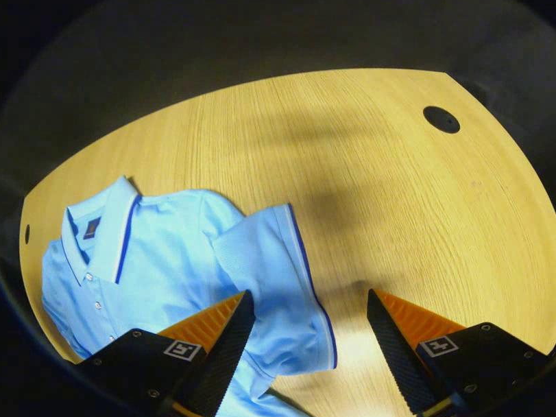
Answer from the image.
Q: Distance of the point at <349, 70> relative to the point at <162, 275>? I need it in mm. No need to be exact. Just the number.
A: 360
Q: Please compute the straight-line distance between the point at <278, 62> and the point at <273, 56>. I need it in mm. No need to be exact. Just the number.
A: 13
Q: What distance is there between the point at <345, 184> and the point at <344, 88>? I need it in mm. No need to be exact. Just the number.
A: 161
